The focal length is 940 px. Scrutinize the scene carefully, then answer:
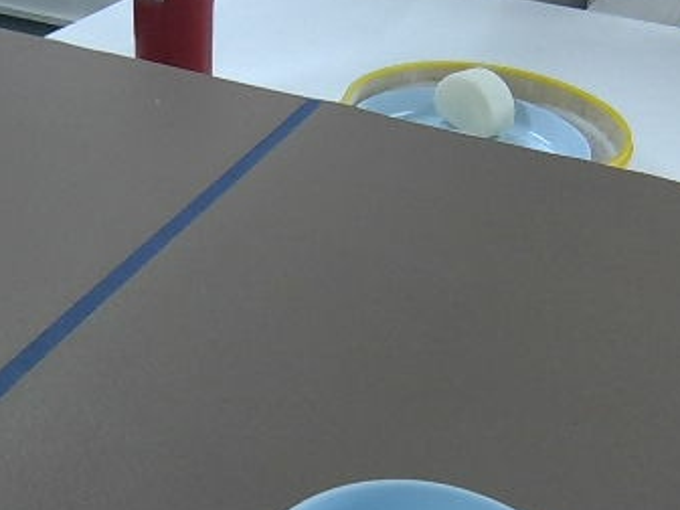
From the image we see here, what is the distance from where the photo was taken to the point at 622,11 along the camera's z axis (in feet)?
4.16

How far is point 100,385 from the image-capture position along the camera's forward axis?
0.36 meters

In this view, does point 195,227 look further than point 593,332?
Yes

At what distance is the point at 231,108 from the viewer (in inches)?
23.39

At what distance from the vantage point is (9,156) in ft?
1.69

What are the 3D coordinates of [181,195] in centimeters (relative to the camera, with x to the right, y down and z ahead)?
(-8.4, -3.1, 49.3)

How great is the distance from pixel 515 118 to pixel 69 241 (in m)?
0.44

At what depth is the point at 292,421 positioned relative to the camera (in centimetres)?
35.1

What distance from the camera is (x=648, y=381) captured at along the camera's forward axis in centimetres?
39.2

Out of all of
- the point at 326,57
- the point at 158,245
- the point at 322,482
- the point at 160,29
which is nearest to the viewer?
the point at 322,482

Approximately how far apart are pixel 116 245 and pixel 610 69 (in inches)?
28.91

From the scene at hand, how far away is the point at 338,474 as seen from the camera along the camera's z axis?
0.33 meters

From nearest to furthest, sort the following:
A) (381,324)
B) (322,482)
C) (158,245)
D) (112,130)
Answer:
(322,482), (381,324), (158,245), (112,130)

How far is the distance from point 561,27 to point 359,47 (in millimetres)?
270

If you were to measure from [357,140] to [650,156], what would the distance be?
38.5 centimetres

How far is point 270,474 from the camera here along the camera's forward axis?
32.6 cm

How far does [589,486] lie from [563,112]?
493 mm

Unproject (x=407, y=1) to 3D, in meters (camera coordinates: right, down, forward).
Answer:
(0.082, -0.310, 1.178)

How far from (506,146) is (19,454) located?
35.9 centimetres

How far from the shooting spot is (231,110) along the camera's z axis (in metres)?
0.59

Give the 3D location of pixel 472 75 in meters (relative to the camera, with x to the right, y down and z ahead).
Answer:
(0.104, -0.141, 0.763)

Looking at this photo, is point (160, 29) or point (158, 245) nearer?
point (158, 245)

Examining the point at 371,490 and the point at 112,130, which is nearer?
the point at 371,490
